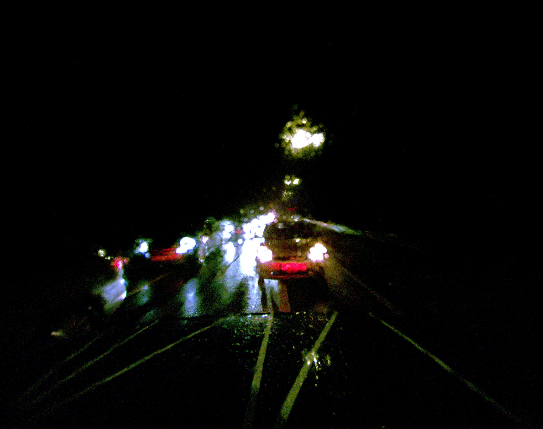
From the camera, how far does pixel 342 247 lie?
8475mm

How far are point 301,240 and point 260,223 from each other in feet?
64.3

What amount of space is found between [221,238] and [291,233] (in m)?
4.01

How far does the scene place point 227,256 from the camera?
26.4ft

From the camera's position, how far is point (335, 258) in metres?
6.98

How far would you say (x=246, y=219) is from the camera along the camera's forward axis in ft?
45.1

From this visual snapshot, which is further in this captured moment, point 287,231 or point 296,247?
point 287,231

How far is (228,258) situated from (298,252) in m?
4.31

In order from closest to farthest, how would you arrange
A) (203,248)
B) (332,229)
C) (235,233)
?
(203,248), (332,229), (235,233)

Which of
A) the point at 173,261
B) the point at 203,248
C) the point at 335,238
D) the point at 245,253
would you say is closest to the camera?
the point at 173,261

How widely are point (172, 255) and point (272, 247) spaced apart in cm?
313

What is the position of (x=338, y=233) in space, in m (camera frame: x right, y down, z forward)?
(3.95, 1.02, 11.40)

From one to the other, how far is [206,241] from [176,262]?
1396 mm

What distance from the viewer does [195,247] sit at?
6.09 metres

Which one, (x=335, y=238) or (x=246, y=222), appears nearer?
(x=335, y=238)

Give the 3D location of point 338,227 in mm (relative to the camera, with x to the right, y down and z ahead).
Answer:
(3814, 606, 10971)

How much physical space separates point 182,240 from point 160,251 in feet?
2.15

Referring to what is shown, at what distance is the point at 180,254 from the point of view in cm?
572

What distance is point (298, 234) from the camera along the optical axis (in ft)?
20.0

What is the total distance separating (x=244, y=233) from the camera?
44.6 feet

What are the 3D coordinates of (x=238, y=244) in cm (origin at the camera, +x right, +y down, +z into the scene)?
(-247, 198, 1364)

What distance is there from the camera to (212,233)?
7872mm

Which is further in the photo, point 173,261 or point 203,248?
point 203,248
